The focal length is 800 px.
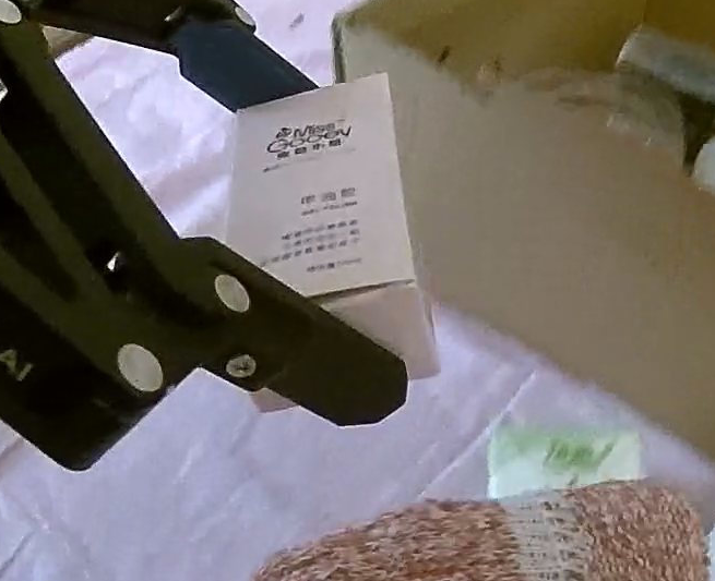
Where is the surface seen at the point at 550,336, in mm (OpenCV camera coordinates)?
(71, 16, 293)

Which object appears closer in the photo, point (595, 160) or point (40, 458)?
point (595, 160)

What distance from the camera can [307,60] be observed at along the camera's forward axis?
472 mm

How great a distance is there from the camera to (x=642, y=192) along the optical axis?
21.4 centimetres

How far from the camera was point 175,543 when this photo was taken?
26.6cm

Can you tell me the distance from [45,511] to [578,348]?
8.14 inches

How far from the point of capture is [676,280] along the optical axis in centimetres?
22.6

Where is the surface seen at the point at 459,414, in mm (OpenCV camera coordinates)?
(36, 44, 286)

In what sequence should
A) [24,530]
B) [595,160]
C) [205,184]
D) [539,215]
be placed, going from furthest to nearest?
[205,184] → [24,530] → [539,215] → [595,160]

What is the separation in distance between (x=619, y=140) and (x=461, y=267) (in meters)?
0.108

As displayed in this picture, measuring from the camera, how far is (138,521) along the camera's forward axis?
10.82 inches

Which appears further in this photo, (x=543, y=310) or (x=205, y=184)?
(x=205, y=184)

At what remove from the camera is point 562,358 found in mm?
295

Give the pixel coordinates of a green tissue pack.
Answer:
(563,454)

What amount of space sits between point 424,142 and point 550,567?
191 millimetres

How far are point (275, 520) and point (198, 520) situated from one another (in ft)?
0.093

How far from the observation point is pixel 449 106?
0.837 ft

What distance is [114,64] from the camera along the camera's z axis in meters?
0.507
